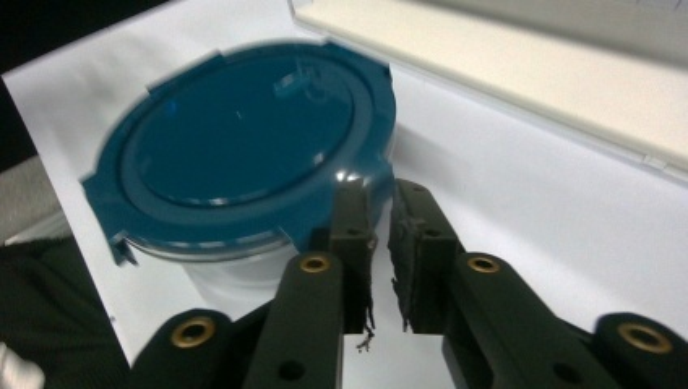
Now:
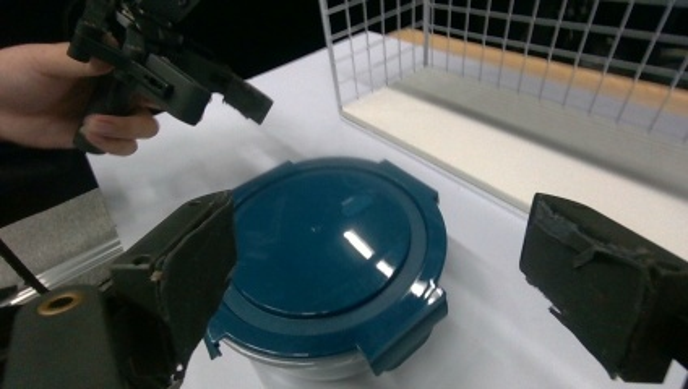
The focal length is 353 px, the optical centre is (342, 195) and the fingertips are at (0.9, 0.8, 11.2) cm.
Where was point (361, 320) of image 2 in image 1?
[287, 202]
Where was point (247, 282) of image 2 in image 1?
[156, 177]
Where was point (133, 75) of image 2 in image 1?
out of view
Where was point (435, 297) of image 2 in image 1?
[380, 172]
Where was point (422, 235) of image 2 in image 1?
[367, 111]
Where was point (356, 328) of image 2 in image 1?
[280, 211]
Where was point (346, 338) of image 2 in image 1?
[268, 222]
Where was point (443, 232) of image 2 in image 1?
[392, 106]
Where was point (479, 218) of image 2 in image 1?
[446, 111]
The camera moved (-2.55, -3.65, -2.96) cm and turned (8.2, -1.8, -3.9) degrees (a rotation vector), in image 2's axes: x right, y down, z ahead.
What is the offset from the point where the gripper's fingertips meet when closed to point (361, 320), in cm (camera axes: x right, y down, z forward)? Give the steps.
In image 1: (287, 202)
Lens distortion: small
With the camera's turn undone = (287, 202) rotated by (-8.2, 1.8, 3.9) degrees = (296, 249)
Shift in y = 249 - 320 = -71 px
Pixels from centre = 249 - 195 = 54 px
Depth = (focal length · move down - pixels from centre · move ahead) / shift = (353 · (-3.65) - 54 · (-2.96)) / (-71) = (-1288.45 - (-159.84)) / (-71) = -1128.61 / (-71) = 15.9 cm
Right of the camera = (x - centre x) · depth / focal length = (361 - 342) · 15.9 / 353 = 0.9 cm
Down from the camera = (y - centre y) · depth / focal length = (320 - 195) · 15.9 / 353 = 5.6 cm
Offset = (right, down, depth) - fingertips = (0.9, 5.6, 15.9) - (0.9, 0.8, 11.2) = (0.0, 4.8, 4.7) cm
Would the fingertips close on that exact spot? no
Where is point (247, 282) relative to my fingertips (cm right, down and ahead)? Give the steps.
In image 1: (156, 177)
Lens distortion: small
With the camera's turn undone = (156, 177) rotated by (-8.2, 1.8, 3.9) degrees = (170, 215)
Shift in x = 170 - 247 = -77 px
Pixels from centre = 170 - 342 = -172 px
Depth = (focal length · move right - pixels from centre · move ahead) / shift = (353 · (-2.55) - (-172) · (-2.96)) / (-77) = (-900.15 - 509.12) / (-77) = -1409.27 / (-77) = 18.3 cm
Right of the camera = (x - centre x) · depth / focal length = (247 - 342) · 18.3 / 353 = -4.9 cm
Down from the camera = (y - centre y) · depth / focal length = (282 - 195) · 18.3 / 353 = 4.5 cm
Offset = (right, down, depth) - fingertips = (-4.9, 4.5, 18.3) - (0.9, 0.8, 11.2) = (-5.8, 3.7, 7.1) cm
Would the fingertips close on that exact spot? no
